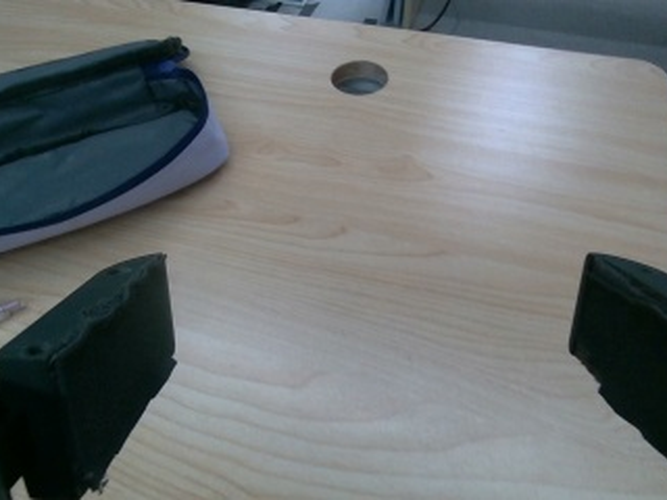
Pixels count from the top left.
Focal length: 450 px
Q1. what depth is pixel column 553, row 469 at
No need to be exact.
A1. around 21 cm

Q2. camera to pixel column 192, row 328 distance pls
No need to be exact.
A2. around 26 cm

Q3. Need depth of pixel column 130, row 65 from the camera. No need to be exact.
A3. around 34 cm

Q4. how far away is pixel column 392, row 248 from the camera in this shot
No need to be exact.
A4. around 29 cm

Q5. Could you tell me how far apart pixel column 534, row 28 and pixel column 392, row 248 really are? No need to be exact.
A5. around 157 cm

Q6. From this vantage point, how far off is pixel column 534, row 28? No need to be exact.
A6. around 151 cm

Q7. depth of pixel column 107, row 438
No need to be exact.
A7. around 7 cm

